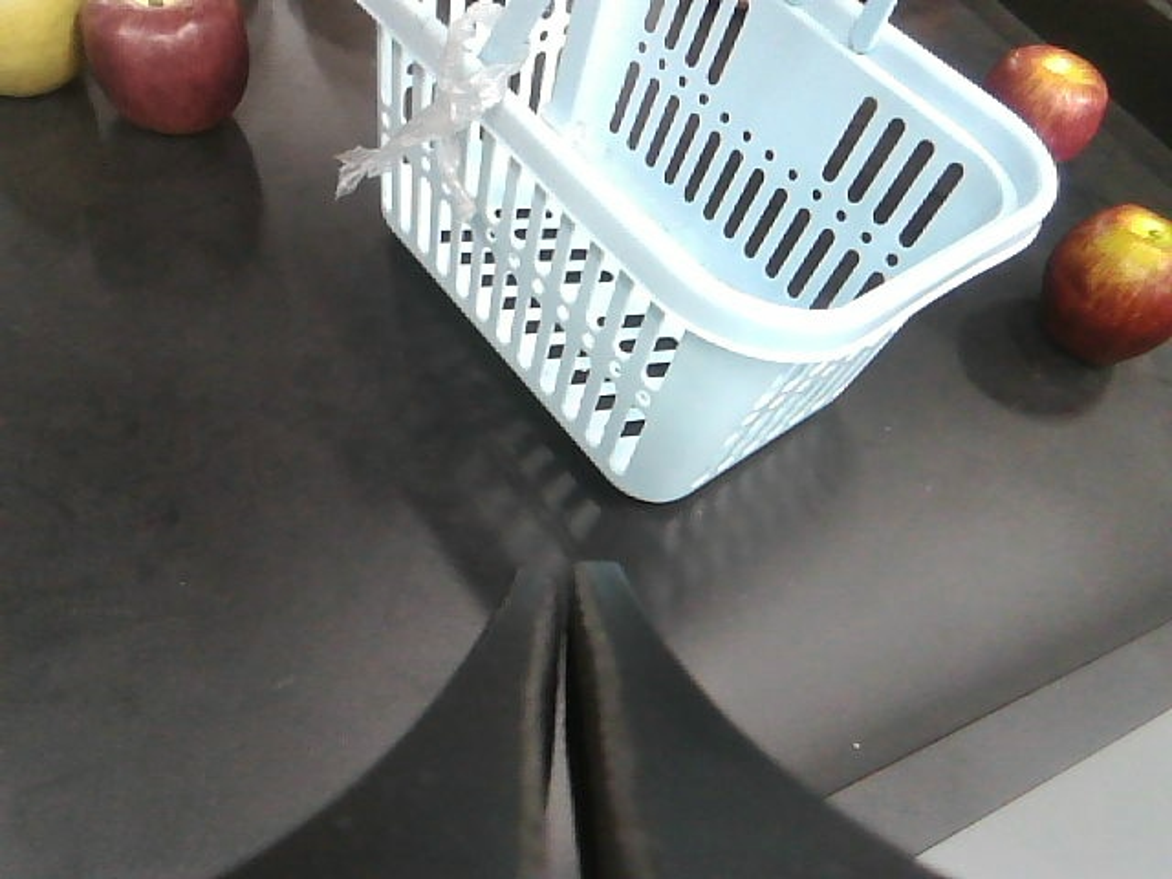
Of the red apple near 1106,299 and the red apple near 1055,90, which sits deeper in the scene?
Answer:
red apple near 1055,90
